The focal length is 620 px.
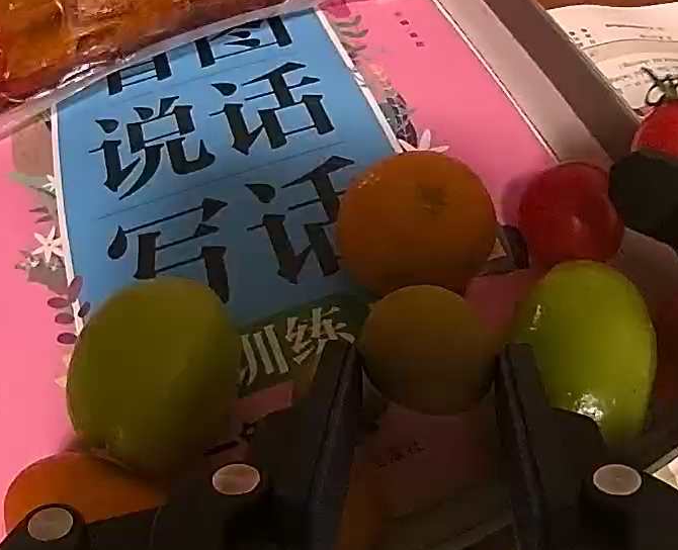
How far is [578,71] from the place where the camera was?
7.44 inches

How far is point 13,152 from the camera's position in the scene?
0.205 metres

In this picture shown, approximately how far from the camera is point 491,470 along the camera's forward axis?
0.154 metres

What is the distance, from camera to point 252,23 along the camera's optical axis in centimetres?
23.9

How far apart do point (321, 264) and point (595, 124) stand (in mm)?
100

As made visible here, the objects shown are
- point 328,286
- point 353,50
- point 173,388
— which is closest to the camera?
point 173,388

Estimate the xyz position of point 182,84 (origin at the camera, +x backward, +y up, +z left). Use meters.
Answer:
(-0.220, 0.069, 0.060)

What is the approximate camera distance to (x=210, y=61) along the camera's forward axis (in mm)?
227

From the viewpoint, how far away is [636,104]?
0.223 m

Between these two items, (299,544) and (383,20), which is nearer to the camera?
(299,544)

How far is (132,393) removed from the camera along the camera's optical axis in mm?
126

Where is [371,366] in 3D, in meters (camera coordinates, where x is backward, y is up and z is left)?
(-0.120, -0.018, -0.006)

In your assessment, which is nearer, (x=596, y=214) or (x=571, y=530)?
(x=571, y=530)

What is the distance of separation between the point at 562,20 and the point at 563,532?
235 millimetres

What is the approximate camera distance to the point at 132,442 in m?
0.125

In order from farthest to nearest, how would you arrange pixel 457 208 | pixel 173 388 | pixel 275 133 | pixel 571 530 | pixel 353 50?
pixel 353 50 → pixel 275 133 → pixel 457 208 → pixel 173 388 → pixel 571 530

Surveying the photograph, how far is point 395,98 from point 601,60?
0.313 ft

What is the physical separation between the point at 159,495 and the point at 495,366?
76 millimetres

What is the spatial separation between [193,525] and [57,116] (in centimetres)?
18.7

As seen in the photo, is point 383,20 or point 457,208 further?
point 383,20

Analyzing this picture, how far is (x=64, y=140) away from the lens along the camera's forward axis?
0.207 metres

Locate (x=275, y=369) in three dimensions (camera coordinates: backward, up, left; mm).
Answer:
(-169, -26, 17)

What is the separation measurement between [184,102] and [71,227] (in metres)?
0.062
